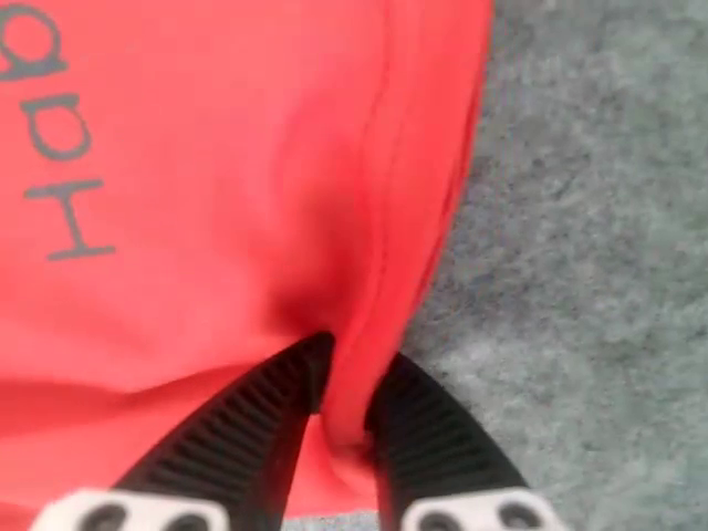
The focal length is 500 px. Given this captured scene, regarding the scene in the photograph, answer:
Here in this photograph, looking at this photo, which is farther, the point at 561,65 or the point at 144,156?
the point at 144,156

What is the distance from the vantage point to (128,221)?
122 millimetres

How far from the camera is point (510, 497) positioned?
0.255ft

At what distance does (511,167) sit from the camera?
0.331ft

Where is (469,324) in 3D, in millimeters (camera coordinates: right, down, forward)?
(24, 13, 115)

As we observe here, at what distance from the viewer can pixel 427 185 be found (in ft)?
0.34

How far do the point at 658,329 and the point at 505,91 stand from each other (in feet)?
0.21

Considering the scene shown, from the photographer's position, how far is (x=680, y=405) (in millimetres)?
121

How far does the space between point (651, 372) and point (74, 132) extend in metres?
0.14

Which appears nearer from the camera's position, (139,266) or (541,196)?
(541,196)

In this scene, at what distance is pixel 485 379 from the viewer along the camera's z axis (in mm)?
120

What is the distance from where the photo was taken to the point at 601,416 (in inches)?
4.86

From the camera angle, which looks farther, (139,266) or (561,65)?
(139,266)

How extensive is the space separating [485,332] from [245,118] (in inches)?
2.87

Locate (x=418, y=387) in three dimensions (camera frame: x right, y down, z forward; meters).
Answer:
(0.011, 0.026, 0.106)

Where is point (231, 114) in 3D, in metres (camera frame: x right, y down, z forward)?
(-0.030, -0.034, 0.111)

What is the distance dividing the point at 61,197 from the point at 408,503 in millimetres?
104

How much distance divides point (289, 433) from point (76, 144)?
81mm

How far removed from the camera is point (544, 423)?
0.409 feet

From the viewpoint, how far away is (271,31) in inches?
4.08

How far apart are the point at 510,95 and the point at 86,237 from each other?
103 mm
